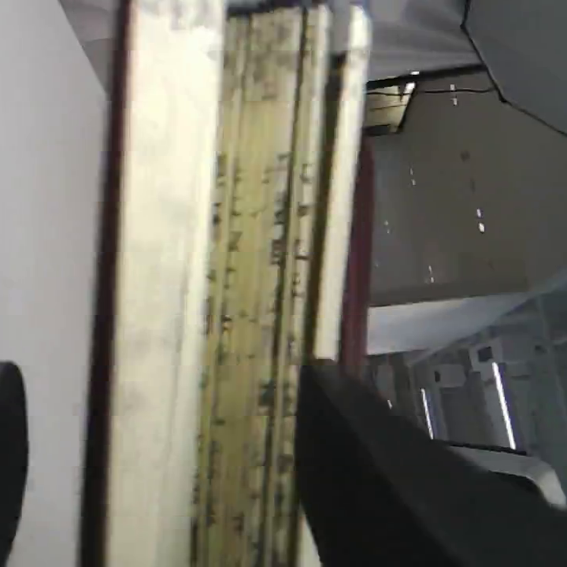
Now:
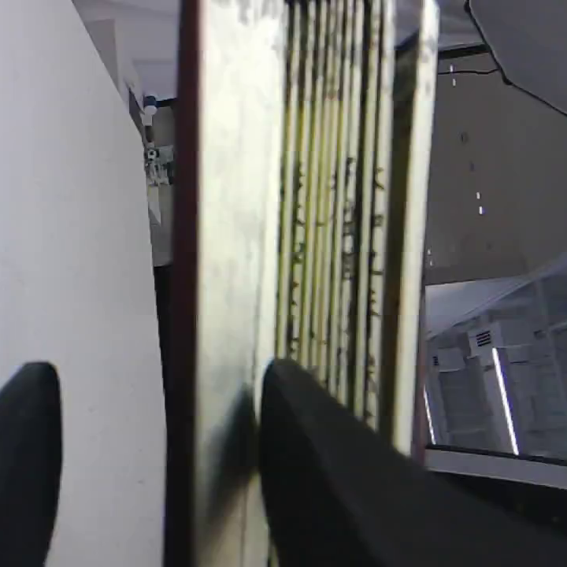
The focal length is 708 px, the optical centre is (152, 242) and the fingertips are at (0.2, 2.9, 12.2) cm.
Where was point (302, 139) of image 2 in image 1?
[241, 137]
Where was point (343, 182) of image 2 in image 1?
[275, 176]
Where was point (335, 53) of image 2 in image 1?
[273, 60]
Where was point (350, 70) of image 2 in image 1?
[286, 75]
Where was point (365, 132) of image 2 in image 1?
[297, 131]
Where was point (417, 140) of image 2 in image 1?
[341, 136]
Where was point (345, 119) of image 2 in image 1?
[280, 119]
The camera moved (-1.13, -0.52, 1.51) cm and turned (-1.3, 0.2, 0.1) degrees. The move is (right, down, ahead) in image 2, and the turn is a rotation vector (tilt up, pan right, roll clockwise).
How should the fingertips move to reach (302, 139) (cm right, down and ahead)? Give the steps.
In image 1: (241, 137)
Lens distortion: small
With the camera's turn undone = (241, 137) rotated by (1.3, -0.2, -0.1) degrees = (239, 120)
Disparity in x = 239 - 302 = -63 px
Pixels from centre = 239 - 152 = 87 px
Depth = (focal length * move right - pixels from centre * move ahead) / disparity = (708 * (-1.13) - 87 * 1.51) / (-63) = (-800.04 - 131.37) / (-63) = -931.41 / (-63) = 14.8 cm
Right of the camera = (x - centre x) * depth / focal length = (302 - 152) * 14.8 / 708 = 3.1 cm
Down from the camera = (y - centre y) * depth / focal length = (139 - 242) * 14.8 / 708 = -2.2 cm
From the fingertips = (right, down, depth) - fingertips = (3.1, -2.2, 14.8) - (0.2, 2.9, 12.2) = (2.9, -5.1, 2.6) cm
Between the fingers? no
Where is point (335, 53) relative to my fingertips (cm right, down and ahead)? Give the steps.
In image 1: (273, 60)
Lens distortion: small
With the camera's turn undone = (273, 60) rotated by (1.3, -0.2, -0.1) degrees = (271, 43)
Disparity in x = 271 - 335 = -64 px
Pixels from centre = 271 - 152 = 119 px
Depth = (focal length * move right - pixels from centre * move ahead) / disparity = (708 * (-1.13) - 119 * 1.51) / (-64) = (-800.04 - 179.69) / (-64) = -979.73 / (-64) = 15.3 cm
Right of the camera = (x - centre x) * depth / focal length = (335 - 152) * 15.3 / 708 = 4.0 cm
Down from the camera = (y - centre y) * depth / focal length = (53 - 242) * 15.3 / 708 = -4.1 cm
From the fingertips = (right, down, depth) - fingertips = (4.0, -4.1, 15.3) - (0.2, 2.9, 12.2) = (3.8, -7.0, 3.1) cm
Between the fingers? no
